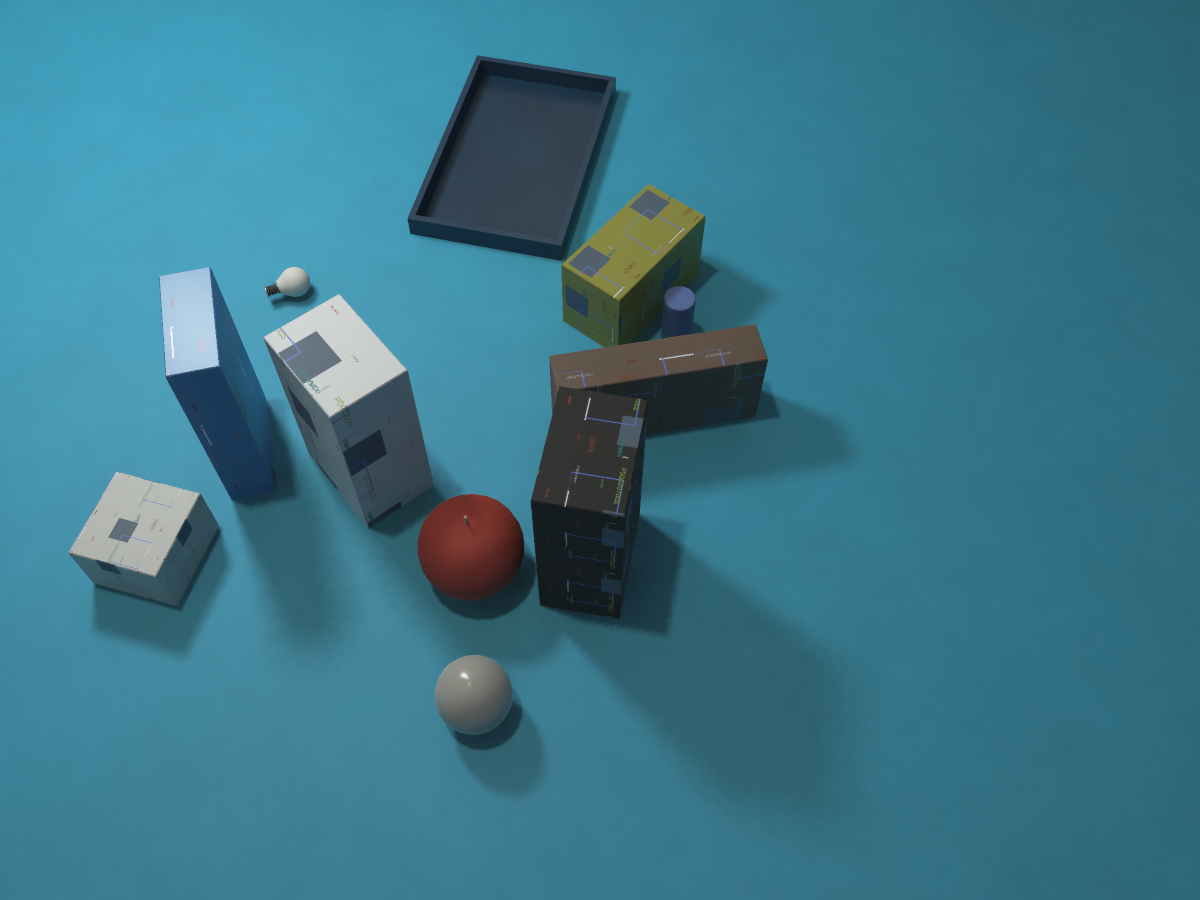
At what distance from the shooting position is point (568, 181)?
1.144m

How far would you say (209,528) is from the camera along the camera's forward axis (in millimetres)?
923

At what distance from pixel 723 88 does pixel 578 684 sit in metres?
0.680

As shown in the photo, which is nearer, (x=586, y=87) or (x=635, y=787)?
(x=635, y=787)

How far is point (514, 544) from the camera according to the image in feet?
2.847

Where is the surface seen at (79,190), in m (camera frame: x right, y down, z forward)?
(-0.516, -0.257, 1.137)

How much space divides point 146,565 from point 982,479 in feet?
2.211

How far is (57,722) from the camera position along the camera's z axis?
33.52 inches

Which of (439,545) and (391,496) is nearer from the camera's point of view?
(439,545)

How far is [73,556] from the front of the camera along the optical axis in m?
0.869

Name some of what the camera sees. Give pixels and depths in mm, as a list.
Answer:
- tray (514, 158): 1160 mm
- bulb (290, 283): 1046 mm

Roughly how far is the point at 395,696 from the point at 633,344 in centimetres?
33.4

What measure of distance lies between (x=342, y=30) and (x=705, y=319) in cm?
55.5

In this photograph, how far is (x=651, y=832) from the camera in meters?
0.812

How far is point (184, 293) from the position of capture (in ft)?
2.763

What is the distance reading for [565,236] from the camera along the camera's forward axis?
1.087m

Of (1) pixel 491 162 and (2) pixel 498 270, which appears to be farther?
(1) pixel 491 162

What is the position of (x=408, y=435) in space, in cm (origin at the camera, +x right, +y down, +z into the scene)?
(-14.7, -1.1, 88.2)
